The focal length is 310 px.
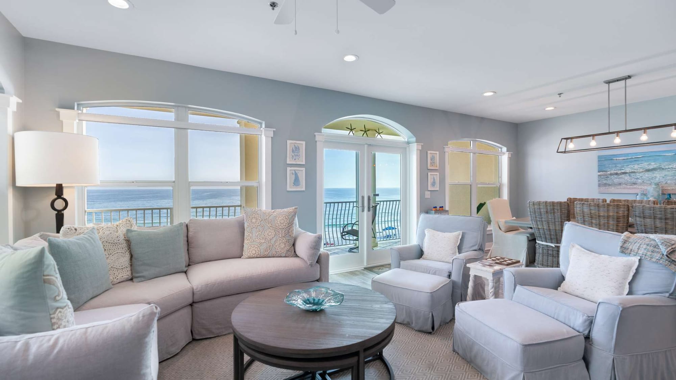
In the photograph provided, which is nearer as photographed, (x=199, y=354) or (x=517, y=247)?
(x=199, y=354)

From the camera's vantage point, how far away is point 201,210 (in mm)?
3625

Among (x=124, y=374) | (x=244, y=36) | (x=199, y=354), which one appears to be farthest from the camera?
(x=244, y=36)

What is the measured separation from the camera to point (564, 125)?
579 centimetres

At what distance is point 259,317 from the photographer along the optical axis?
5.76 feet

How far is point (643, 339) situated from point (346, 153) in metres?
3.61

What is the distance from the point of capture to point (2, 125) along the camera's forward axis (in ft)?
8.09

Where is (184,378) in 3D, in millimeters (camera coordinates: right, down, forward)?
(-996, 1228, 1995)

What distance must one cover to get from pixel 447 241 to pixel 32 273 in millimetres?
3102

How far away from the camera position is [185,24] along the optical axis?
257 centimetres

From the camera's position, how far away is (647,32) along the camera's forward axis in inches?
106

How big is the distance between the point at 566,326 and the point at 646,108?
4.99 meters

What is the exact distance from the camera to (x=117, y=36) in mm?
2777

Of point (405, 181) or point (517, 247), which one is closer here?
point (517, 247)

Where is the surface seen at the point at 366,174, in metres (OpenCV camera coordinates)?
(0.45, -0.25, 4.79)

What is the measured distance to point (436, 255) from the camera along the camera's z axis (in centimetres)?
323

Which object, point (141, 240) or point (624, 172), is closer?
point (141, 240)

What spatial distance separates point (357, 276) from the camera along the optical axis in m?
4.27

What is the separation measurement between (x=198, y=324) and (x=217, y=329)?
0.16 m

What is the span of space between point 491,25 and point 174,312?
11.2ft

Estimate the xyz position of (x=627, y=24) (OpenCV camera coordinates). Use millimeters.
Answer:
(2412, -1379, 2561)

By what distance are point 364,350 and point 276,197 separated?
268cm

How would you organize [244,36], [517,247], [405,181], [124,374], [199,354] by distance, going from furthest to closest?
[405,181] → [517,247] → [244,36] → [199,354] → [124,374]
